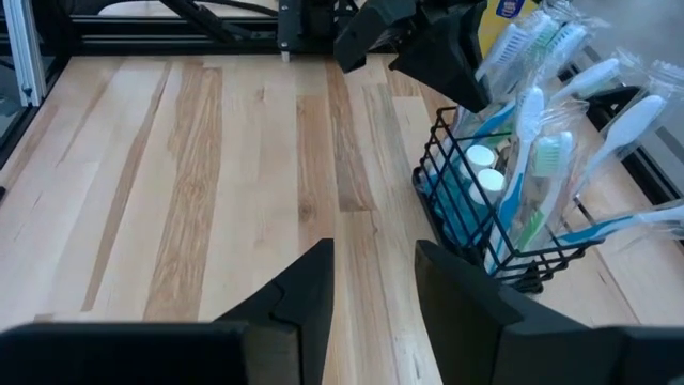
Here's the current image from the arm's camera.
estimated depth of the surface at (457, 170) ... 11.8 in
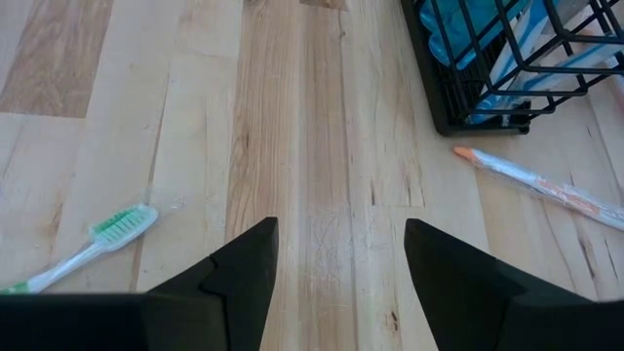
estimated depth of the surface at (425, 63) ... 9.6 in
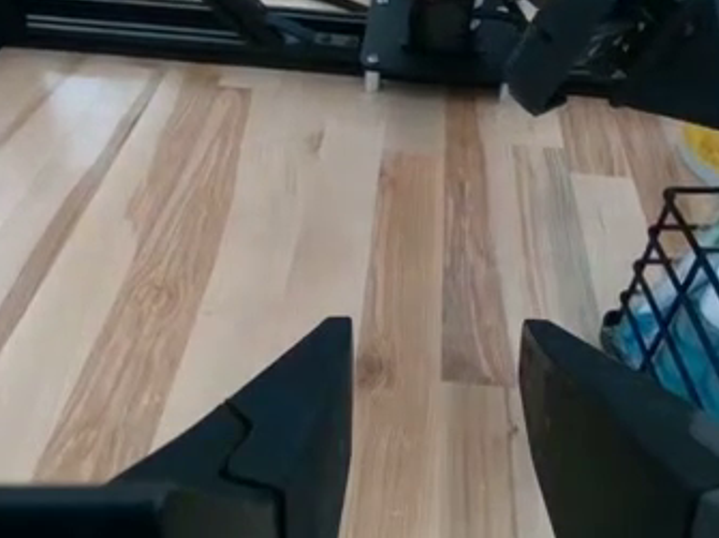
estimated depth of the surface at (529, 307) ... 15.3 in
